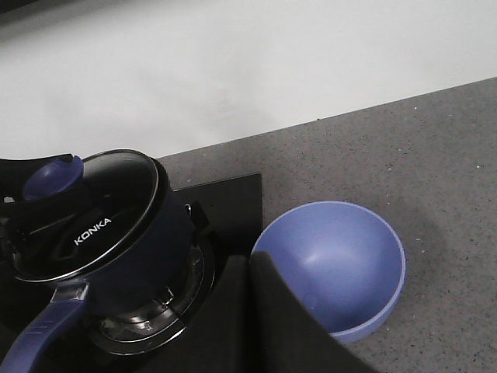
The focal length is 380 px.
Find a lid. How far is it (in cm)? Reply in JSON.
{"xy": [119, 179], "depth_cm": 41.8}
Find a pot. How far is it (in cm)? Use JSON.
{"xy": [97, 228], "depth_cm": 36.3}
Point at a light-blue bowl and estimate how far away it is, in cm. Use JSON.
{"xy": [338, 256], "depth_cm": 42.9}
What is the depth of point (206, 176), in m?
0.618
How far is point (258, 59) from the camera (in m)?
0.570
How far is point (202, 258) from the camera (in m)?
0.489
